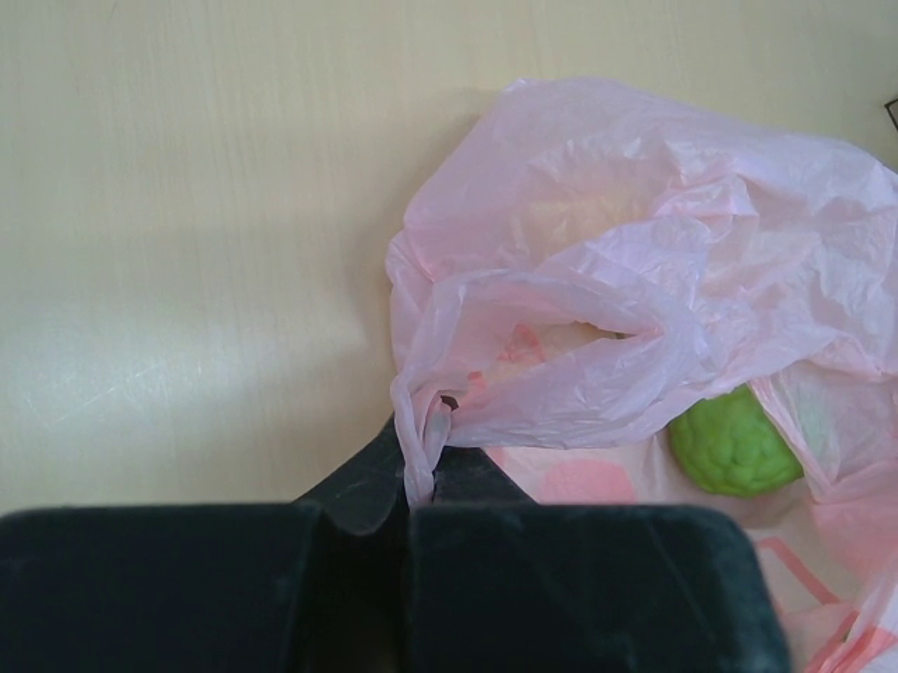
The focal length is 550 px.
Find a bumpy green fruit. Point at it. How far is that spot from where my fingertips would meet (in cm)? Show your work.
Where the fingertips would meet: at (431, 404), depth: about 14.9 cm
Bumpy green fruit: at (734, 442), depth: about 28.7 cm
Forward = object depth - fingertip depth = 28.7 - 14.9 = 13.8 cm
Right of the fingertips: about 15.4 cm
Down from the fingertips: about 3.5 cm
Total distance = sqrt(forward^2 + right^2 + down^2) = sqrt(13.8^2 + 15.4^2 + 3.5^2) = 21.0 cm
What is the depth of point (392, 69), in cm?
30.7
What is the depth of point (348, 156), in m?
0.29
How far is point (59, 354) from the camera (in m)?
0.23
